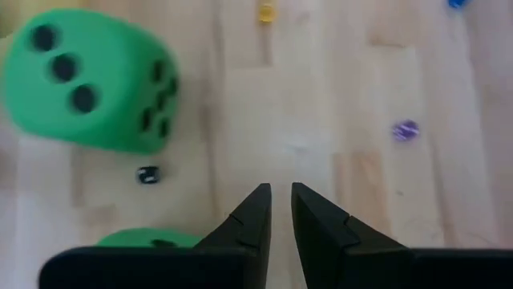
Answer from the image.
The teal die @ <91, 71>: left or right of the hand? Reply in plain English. To line up with the teal die @ <91, 71>, the gripper must shift left.
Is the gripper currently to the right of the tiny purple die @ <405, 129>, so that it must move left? No
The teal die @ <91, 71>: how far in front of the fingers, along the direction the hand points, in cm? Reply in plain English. Projected onto the approach axis, the distance from the fingertips to the teal die @ <91, 71> comes to 4.9 centimetres.
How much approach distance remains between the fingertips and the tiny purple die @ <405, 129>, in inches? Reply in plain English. Measured along the approach axis, the fingertips are short of the tiny purple die @ <405, 129> by 4.5 inches.
